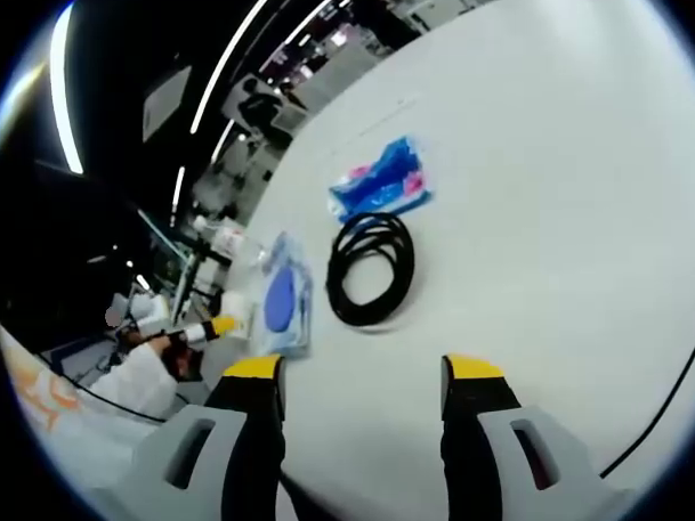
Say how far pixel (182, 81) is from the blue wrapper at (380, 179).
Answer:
My estimate is 364.7 cm.
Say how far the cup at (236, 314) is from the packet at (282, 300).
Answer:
My estimate is 12.3 cm.
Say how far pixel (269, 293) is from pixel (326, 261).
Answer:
My estimate is 12.9 cm.
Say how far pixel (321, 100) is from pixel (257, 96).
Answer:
My estimate is 233.9 cm.
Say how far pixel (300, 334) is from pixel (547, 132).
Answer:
My estimate is 32.8 cm.
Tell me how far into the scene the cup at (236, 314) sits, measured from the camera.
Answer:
38.8 cm, roughly.
